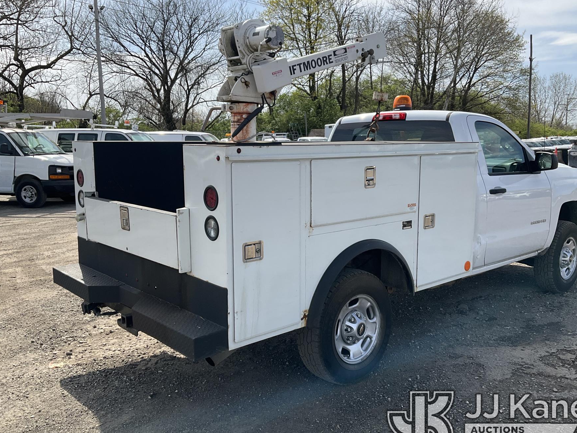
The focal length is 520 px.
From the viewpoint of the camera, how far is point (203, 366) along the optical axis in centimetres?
416

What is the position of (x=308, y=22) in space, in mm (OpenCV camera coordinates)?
(1410, -13791, 36879)

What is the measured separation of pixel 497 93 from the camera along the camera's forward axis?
118 ft

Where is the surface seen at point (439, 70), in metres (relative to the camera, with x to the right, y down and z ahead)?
(10.55, -10.21, 36.10)

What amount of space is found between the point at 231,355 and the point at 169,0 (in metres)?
32.9

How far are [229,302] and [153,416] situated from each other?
1124mm

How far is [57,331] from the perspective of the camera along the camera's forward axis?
487 cm

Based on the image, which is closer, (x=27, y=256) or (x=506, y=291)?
(x=506, y=291)

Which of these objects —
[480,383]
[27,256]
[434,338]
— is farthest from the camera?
[27,256]

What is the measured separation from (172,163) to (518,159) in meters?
3.59

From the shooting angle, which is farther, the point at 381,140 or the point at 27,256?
the point at 27,256

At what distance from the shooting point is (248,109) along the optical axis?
14.8 ft

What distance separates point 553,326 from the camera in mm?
4955

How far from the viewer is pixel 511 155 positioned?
17.3 ft

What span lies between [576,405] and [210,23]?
111ft

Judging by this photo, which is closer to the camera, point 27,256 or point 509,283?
point 509,283

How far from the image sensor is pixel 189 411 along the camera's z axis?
11.5 ft

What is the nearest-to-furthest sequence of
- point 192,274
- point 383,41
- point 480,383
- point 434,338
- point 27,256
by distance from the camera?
point 192,274, point 480,383, point 434,338, point 383,41, point 27,256

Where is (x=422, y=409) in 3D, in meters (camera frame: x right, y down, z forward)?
(0.90, 1.30, 3.49)

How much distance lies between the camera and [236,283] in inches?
115

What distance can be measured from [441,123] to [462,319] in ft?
6.39

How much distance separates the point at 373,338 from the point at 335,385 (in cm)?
45

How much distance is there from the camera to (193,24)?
109ft
